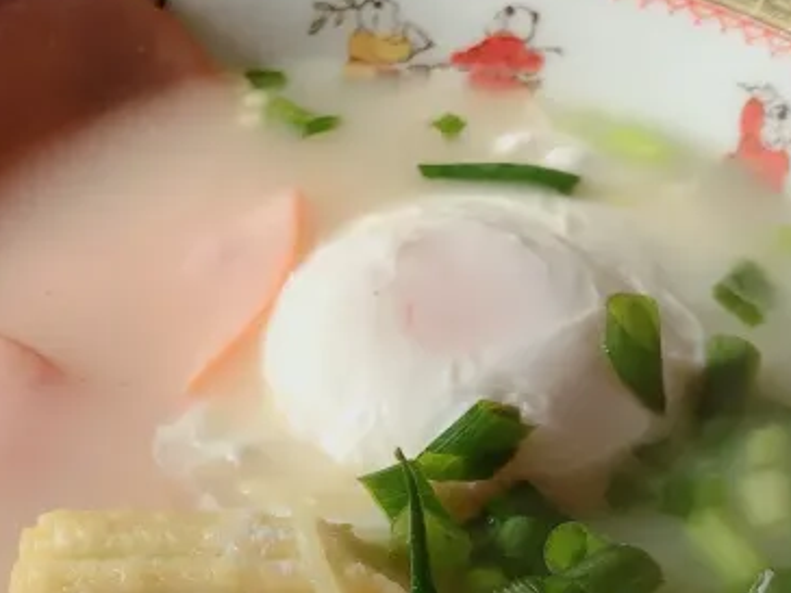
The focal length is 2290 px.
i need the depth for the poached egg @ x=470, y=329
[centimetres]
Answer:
26.5 cm
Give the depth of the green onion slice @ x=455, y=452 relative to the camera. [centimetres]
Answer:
25.3 cm
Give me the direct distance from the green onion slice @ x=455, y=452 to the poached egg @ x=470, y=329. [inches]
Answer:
0.8 in
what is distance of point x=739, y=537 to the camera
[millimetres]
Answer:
256 mm
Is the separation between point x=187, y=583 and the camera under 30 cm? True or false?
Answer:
true
